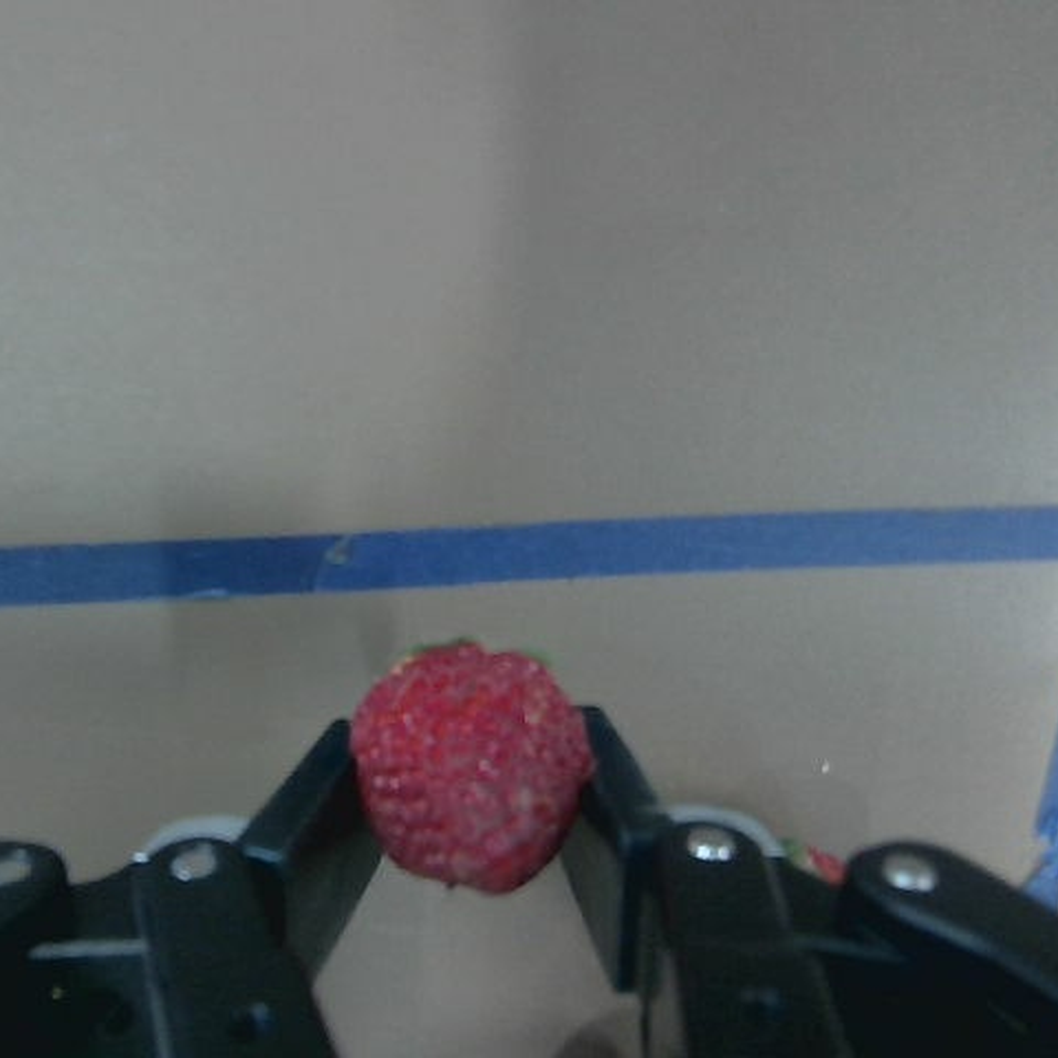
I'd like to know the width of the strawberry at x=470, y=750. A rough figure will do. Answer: 29 millimeters.
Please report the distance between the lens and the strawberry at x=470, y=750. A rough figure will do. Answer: 122 millimeters.
